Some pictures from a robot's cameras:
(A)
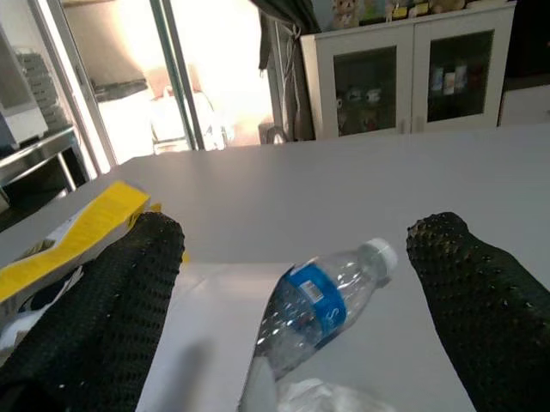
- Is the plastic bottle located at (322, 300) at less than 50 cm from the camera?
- Yes
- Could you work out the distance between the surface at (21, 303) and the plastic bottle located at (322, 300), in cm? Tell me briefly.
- They're about 18.5 cm apart.
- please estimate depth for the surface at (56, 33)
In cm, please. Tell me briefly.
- About 135.4 cm.
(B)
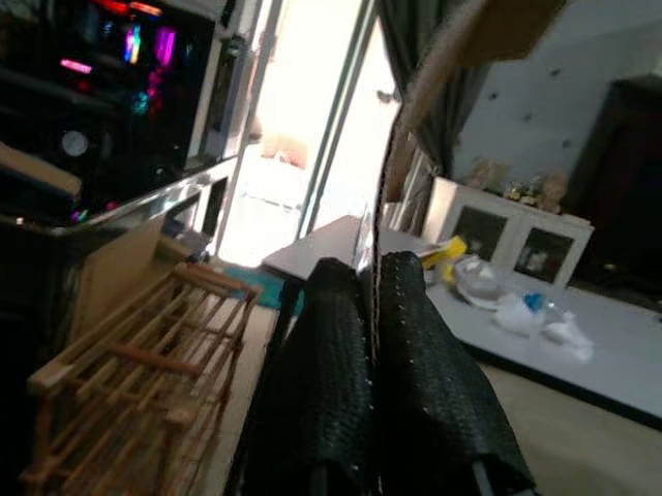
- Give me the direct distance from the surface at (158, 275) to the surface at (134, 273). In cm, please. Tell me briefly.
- I'd say 12.7 cm.
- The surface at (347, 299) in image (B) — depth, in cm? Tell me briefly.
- Somewhere near 7.5 cm.
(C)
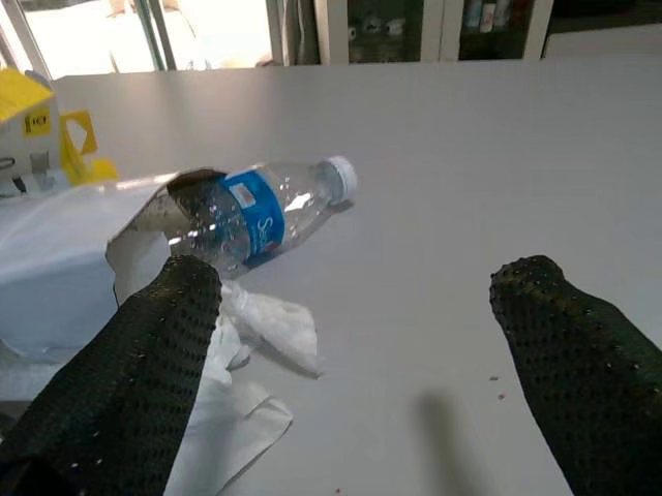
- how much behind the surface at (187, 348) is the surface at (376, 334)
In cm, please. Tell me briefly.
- About 10.2 cm further away.
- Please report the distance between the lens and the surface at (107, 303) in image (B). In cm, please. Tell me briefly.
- 85.2 cm.
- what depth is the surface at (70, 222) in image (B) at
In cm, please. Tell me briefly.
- 62.5 cm or so.
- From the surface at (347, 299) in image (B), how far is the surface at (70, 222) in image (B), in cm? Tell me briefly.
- 67.9 cm
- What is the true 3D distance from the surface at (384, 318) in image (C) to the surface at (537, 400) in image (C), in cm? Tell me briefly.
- About 10.7 cm.
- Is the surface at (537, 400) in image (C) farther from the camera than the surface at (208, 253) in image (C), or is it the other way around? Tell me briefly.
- That would be the surface at (208, 253) in image (C).
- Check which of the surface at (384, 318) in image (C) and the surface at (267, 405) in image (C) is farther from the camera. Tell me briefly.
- It would be the surface at (384, 318) in image (C).
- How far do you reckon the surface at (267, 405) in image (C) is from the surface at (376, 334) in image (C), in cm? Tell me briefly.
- Around 5.6 cm, point to point.
